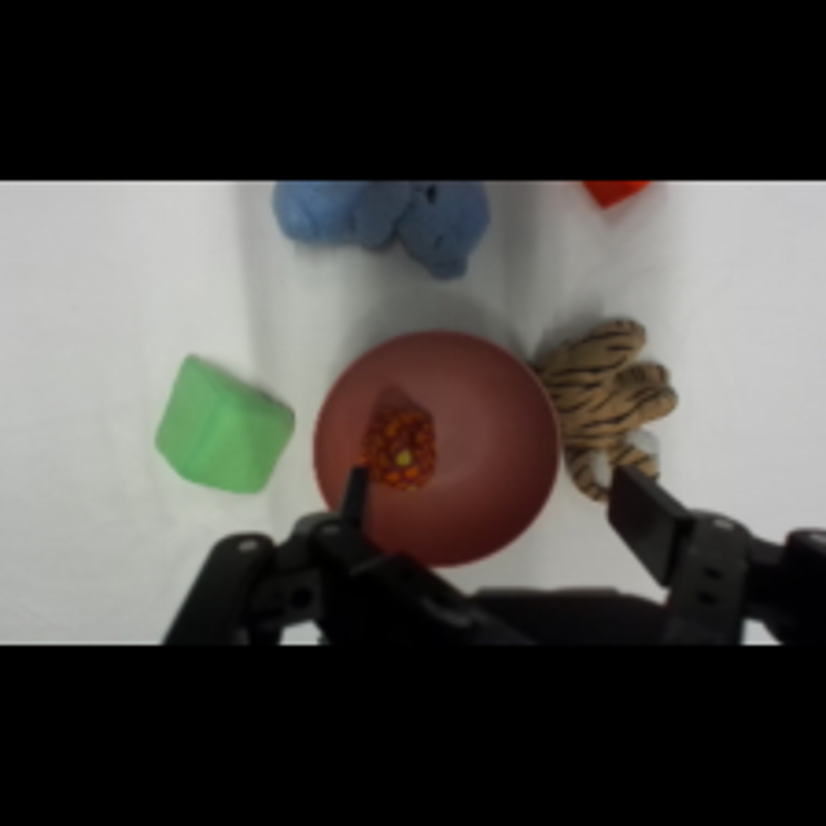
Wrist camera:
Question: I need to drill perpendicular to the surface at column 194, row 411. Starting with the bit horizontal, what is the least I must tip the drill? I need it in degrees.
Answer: 50 degrees

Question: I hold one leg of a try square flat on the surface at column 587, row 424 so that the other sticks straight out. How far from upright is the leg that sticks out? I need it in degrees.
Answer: 33 degrees

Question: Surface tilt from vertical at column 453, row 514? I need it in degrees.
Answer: 41 degrees

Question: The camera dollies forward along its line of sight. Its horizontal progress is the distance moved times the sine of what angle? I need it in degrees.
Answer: 10 degrees

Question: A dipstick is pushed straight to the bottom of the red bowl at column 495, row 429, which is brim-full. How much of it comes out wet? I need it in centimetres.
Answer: 5.2 centimeters

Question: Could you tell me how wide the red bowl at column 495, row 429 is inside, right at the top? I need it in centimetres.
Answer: 16.2 centimeters

